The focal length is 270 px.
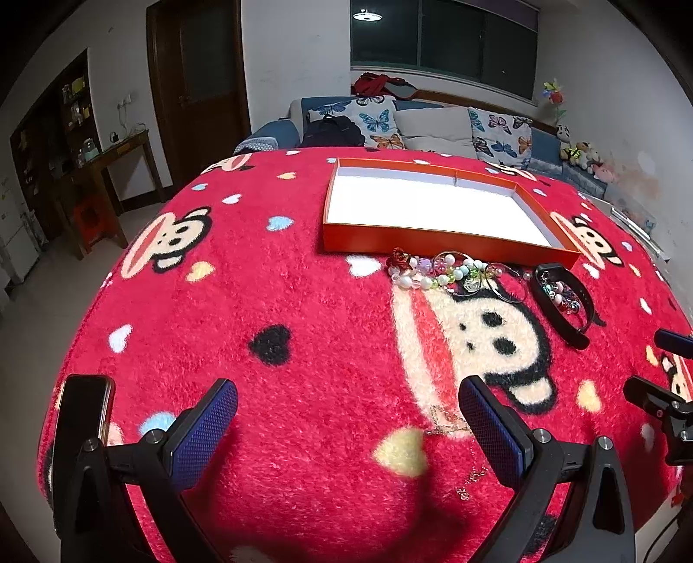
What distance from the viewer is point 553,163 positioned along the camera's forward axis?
1.569 m

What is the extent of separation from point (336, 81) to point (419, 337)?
82.77 inches

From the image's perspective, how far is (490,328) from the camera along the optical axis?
18.5cm

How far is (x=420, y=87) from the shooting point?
178.3 cm

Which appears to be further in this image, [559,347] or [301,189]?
[301,189]

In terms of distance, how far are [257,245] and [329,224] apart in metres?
0.085

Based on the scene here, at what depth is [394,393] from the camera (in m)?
0.154

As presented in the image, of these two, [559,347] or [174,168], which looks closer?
[559,347]

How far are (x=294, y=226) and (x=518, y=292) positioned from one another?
24.0cm

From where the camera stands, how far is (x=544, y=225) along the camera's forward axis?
28.8 centimetres

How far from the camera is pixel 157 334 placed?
0.181 m

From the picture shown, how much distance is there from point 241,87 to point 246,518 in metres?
2.294

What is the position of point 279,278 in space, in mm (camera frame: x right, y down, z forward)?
(-58, -20, 225)

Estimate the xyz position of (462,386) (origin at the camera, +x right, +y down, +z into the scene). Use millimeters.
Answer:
(52, 38, 107)

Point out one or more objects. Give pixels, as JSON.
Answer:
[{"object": "thin gold chain", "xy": [450, 426]}]

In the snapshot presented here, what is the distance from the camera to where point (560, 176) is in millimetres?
1561

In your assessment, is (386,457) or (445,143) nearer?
(386,457)

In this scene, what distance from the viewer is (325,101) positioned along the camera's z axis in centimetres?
147.1
